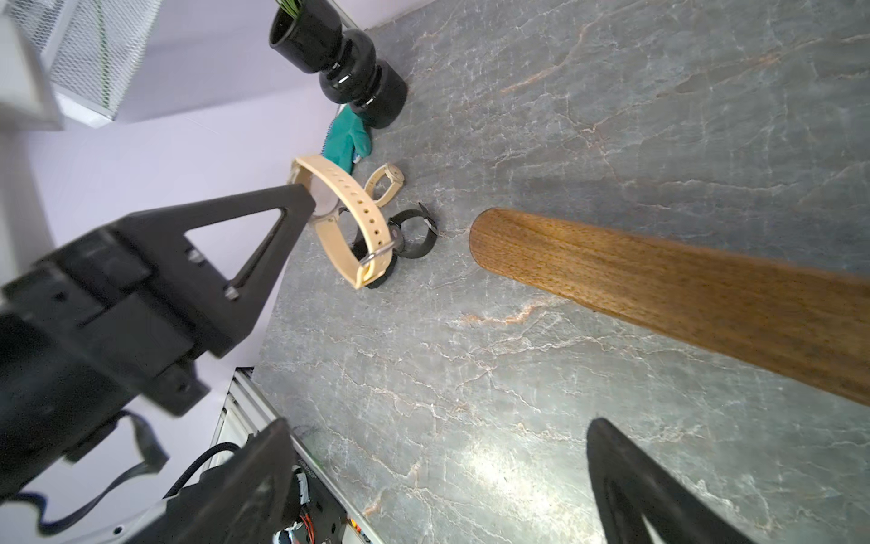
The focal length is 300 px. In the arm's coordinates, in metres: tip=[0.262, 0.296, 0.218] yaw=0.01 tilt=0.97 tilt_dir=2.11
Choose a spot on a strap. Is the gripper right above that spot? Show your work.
Strap: at (388, 171)
Going straight down, the gripper lands at: (586, 401)
Offset right in the picture ≈ -0.212 m
Offset up in the picture ≈ 0.274 m
Picture right, in the arm's axes = (cos(yaw), sin(yaw)) = (cos(0.01), sin(0.01)) = (1.000, 0.010)
Picture up, in the arm's axes = (-sin(yaw), cos(yaw)) = (-0.010, 1.000)
Move = offset right · picture right + offset up · picture up = -0.212 · (1.000, 0.010) + 0.274 · (-0.010, 1.000) = (-0.215, 0.272) m
Target = tip + move = (0.262, 0.296) + (-0.215, 0.272) = (0.047, 0.568) m
Length of the move = √((-0.215)² + 0.272²) = 0.347 m
Lined up (within 0.02 m)? 0.347 ≥ 0.02, so no
